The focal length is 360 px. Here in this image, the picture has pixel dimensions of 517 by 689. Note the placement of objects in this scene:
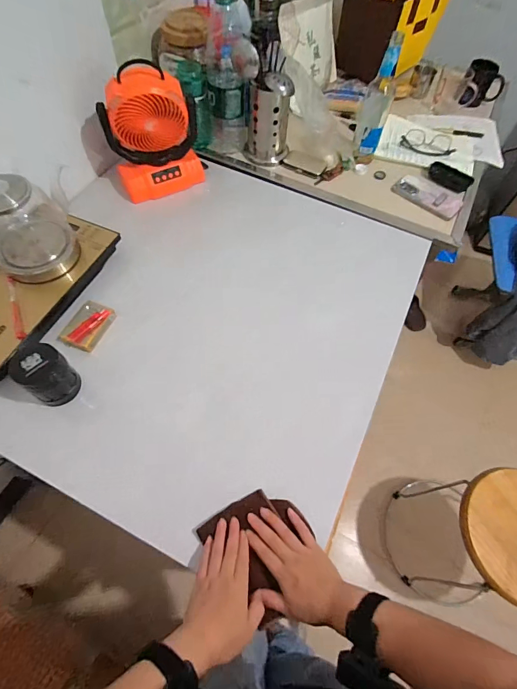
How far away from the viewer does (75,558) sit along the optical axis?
47.25 inches

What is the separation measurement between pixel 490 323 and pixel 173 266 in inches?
46.28

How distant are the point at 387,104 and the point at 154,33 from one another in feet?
1.899

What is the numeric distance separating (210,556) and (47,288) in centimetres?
55.6

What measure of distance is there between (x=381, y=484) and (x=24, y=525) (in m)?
1.197

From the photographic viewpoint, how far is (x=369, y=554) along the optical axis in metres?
1.164

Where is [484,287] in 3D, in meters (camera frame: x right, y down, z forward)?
(1.046, -0.264, 1.658)

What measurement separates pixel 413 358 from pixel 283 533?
1271mm

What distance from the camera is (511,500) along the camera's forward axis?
0.838 m

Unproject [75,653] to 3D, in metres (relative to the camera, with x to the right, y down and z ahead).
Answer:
(-0.372, 0.630, 0.729)

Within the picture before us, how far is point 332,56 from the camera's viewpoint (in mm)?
1113

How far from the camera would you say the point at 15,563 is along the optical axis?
3.733 feet

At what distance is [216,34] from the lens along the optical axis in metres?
0.785

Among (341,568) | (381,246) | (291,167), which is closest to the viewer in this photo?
(381,246)

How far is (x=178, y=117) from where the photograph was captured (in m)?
0.747

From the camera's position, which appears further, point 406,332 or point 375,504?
point 406,332

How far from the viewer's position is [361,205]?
0.908 m

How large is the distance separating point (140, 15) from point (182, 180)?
0.360 m

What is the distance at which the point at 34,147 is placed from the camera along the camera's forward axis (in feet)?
2.503

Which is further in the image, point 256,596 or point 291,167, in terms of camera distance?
point 291,167

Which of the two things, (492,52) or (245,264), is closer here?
(245,264)

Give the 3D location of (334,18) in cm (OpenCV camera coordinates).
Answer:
(22.4, -95.9, 105.2)

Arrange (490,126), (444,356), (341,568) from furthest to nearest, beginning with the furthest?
(444,356)
(341,568)
(490,126)
